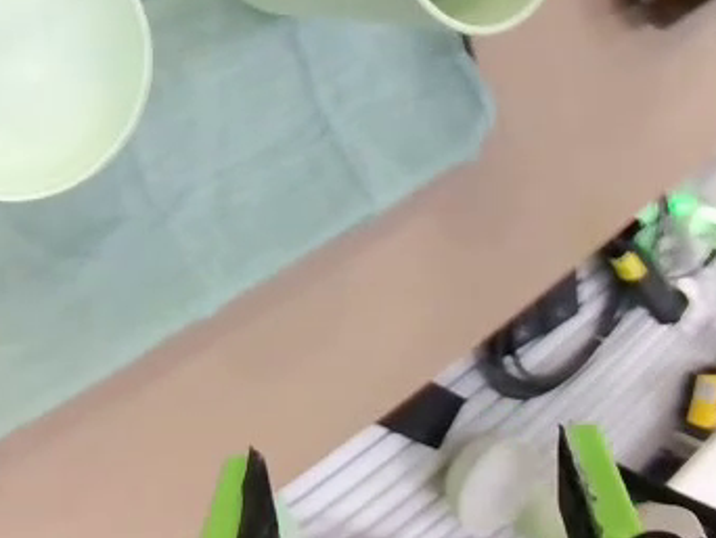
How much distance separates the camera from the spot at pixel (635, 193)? 617 millimeters
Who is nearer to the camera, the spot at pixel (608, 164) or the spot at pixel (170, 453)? the spot at pixel (170, 453)
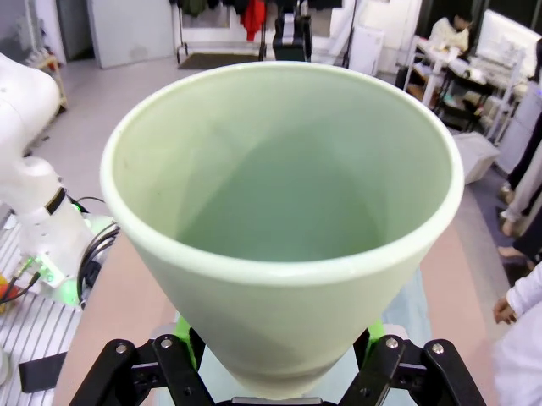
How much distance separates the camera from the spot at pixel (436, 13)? 2858 millimeters
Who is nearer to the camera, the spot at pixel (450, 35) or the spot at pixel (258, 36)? the spot at pixel (450, 35)
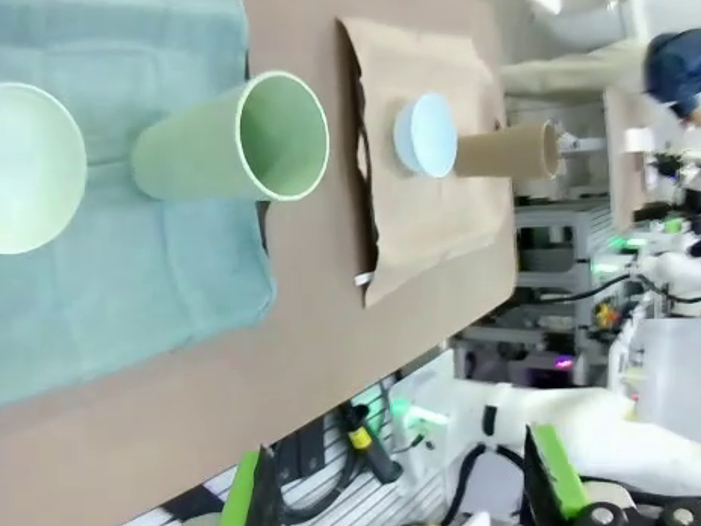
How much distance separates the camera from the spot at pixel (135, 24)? 416 millimeters
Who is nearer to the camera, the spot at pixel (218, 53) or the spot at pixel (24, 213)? the spot at pixel (24, 213)
